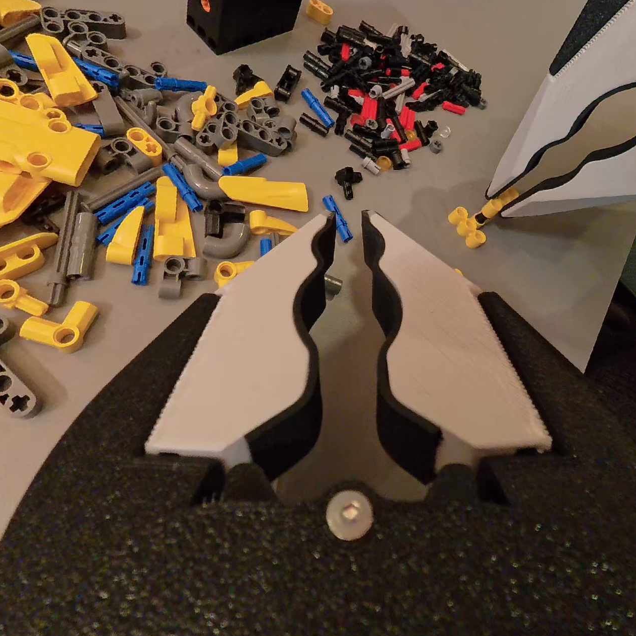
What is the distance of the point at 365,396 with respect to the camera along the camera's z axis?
0.171m

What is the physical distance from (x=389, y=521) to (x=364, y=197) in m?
0.169

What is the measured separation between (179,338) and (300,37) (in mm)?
213

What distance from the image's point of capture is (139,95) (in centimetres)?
16.4

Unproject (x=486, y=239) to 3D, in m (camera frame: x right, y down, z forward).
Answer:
(0.096, -0.045, 0.217)

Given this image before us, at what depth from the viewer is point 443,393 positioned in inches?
2.89

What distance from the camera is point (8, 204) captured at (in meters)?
0.136

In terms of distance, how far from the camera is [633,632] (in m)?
0.045

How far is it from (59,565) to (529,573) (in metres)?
0.057

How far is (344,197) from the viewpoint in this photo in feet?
0.639

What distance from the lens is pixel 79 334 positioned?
13.8 cm

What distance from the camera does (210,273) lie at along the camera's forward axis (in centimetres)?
16.3

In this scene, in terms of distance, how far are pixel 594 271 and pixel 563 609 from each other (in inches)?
9.81

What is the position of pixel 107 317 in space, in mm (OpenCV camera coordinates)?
(-72, -2, 149)

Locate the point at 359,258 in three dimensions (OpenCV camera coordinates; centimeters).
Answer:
(2.0, -2.9, 18.8)

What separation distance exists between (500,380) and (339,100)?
0.186 m

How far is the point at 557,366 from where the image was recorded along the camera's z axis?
7.6cm
